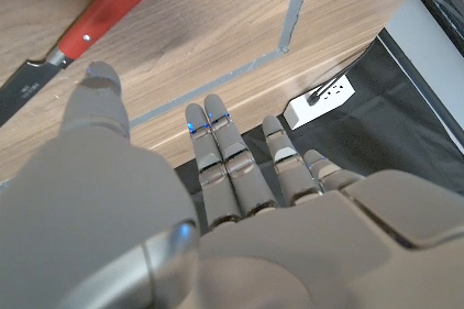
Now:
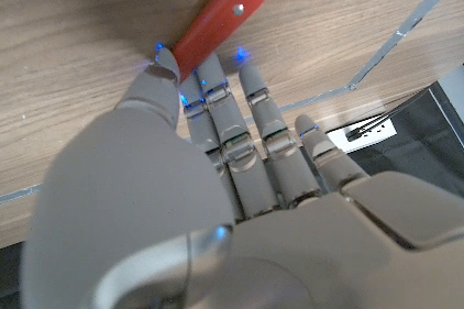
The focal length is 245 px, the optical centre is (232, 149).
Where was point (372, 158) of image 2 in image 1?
[340, 120]
